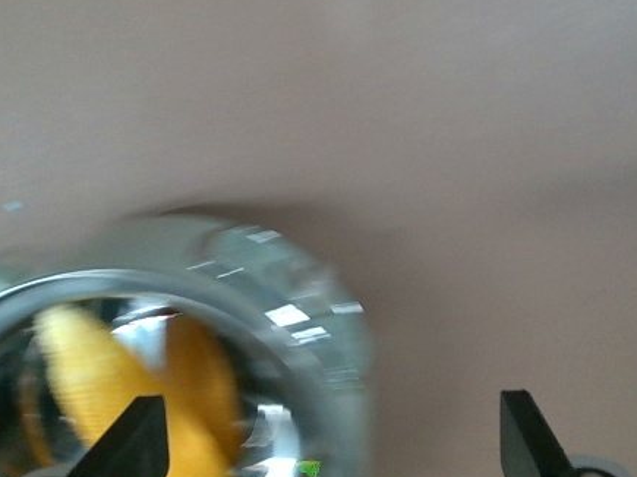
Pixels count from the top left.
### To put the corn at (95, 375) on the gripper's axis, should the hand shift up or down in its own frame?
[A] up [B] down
B

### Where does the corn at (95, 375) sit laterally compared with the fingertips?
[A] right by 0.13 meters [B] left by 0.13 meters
B

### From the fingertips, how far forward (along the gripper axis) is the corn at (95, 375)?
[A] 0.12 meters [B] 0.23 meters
A

